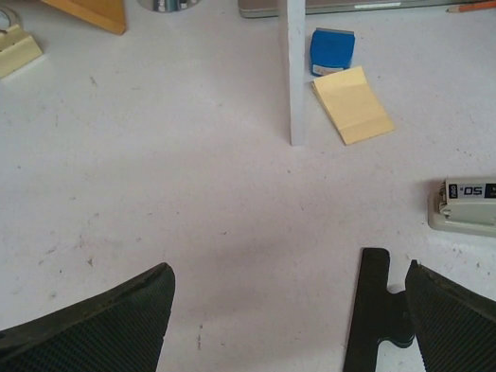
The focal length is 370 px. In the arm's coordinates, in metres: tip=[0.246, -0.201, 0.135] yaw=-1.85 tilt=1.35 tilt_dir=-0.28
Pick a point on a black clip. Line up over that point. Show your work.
Black clip: at (374, 318)
Going straight down, the gripper lands at: (290, 334)
Error right in the image ≈ 0.058 m
Error up in the image ≈ 0.009 m
Image right, in the arm's axes = (cos(yaw), sin(yaw)) = (cos(-1.85), sin(-1.85)) = (-0.276, -0.961)
Image up, in the arm's axes = (-sin(yaw), cos(yaw)) = (0.961, -0.276)
Move = error right × image right + error up × image up = 0.058 × (-0.276, -0.961) + 0.009 × (0.961, -0.276) = (-0.007, -0.058) m
New position = tip + move = (0.246, -0.201) + (-0.007, -0.058) = (0.239, -0.259) m
Distance to move = √((-0.007)² + (-0.058)²) = 0.058 m
Lined up before the move (within 0.02 m)? 0.058 ≥ 0.02, so no
